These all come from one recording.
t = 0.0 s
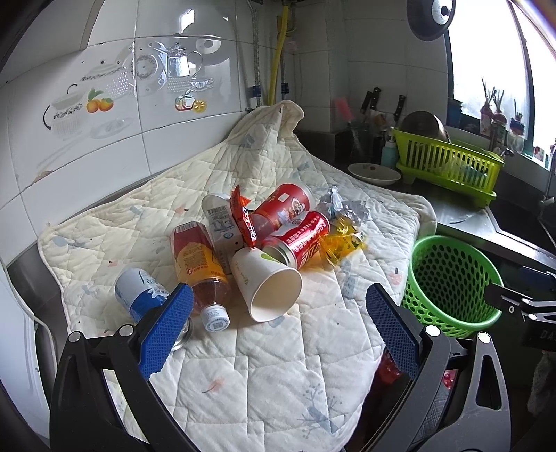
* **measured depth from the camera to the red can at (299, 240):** 29.2 cm.
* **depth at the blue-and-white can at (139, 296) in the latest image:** 19.5 cm.
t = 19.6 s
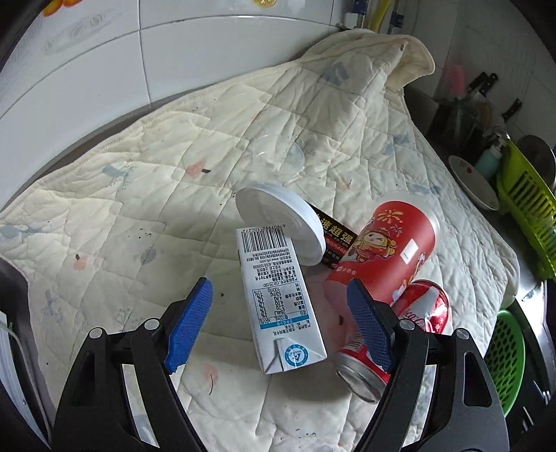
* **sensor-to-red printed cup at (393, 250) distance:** 15.0 cm.
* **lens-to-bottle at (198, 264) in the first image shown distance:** 24.6 cm.
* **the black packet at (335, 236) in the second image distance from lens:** 22.2 cm.
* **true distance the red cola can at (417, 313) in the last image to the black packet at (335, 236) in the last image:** 11.6 cm.
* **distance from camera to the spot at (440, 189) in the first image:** 59.4 cm.
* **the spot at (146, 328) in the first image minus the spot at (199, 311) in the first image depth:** -15.9 cm.
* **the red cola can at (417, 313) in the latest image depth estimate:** 13.4 cm.
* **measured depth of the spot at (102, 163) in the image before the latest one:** 32.4 cm.
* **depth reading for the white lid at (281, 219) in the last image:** 16.3 cm.
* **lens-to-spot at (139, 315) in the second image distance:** 16.7 cm.
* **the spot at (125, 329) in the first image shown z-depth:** 6.1 cm.
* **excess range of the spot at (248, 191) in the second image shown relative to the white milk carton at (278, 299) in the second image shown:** 3.3 cm.
